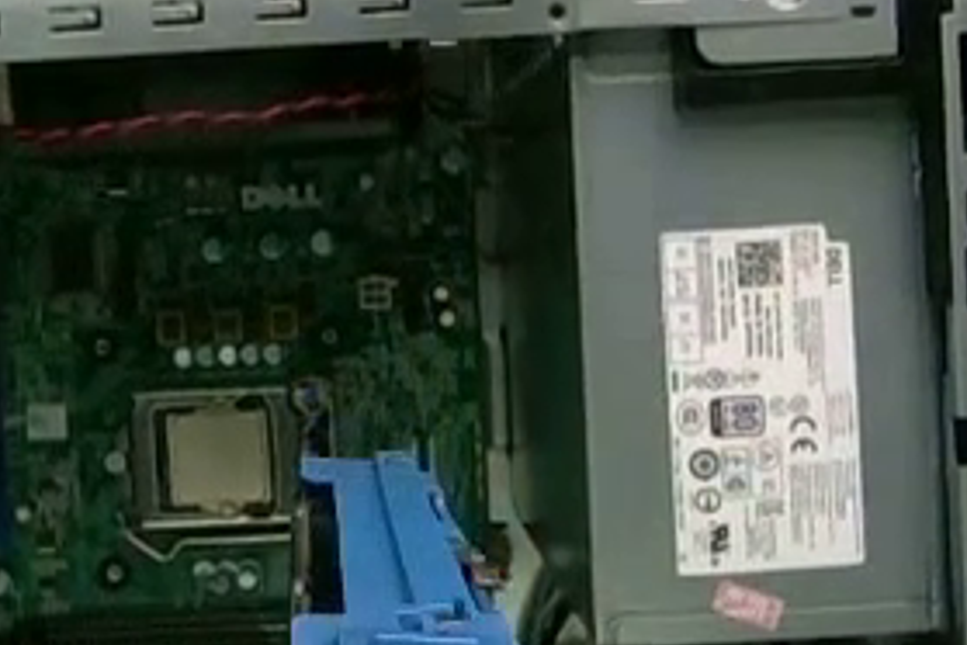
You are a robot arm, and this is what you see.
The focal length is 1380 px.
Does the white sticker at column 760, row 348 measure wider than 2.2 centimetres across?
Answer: Yes.
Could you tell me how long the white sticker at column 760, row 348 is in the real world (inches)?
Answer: 3.0 inches.
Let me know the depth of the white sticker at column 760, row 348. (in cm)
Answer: 30.8 centimetres.
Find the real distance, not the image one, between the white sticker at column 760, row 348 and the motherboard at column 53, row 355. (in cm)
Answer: 23.5 centimetres.
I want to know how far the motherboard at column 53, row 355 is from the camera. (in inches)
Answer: 17.8 inches.
